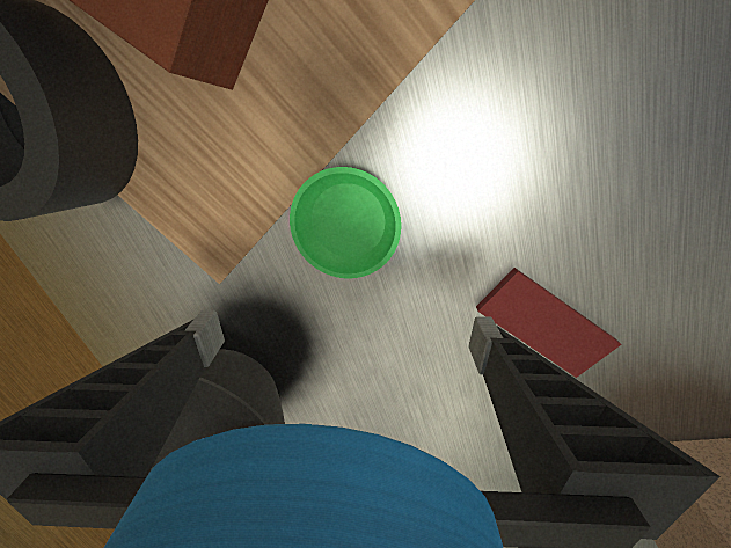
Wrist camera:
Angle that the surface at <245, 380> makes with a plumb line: 25 deg
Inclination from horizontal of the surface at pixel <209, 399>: 1 deg
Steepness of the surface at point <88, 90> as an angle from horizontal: 90 deg
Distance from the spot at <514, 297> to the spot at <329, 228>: 4.8 inches
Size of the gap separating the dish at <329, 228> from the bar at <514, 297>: 2.7 inches
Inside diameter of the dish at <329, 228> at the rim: 2.3 inches
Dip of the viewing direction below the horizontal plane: 66 deg
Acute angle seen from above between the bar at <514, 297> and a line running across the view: 33 deg
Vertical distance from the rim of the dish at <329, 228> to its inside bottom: 0.4 inches
